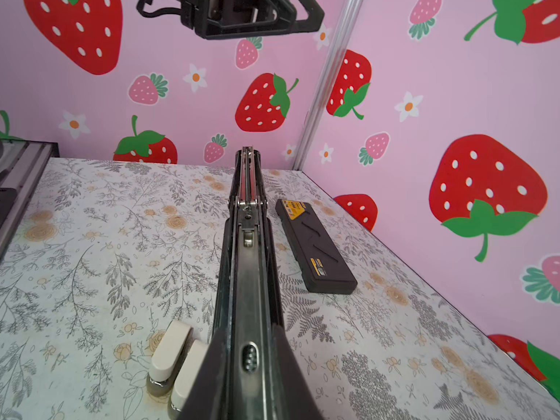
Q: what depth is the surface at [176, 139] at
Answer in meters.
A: 0.664 meters
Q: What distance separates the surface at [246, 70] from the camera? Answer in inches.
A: 26.2 inches
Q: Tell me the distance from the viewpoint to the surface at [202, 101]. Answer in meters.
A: 0.647 meters
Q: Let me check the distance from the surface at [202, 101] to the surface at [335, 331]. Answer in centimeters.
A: 60.1 centimeters
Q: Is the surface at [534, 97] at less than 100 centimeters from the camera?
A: Yes
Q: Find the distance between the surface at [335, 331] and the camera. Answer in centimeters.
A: 37.6 centimeters
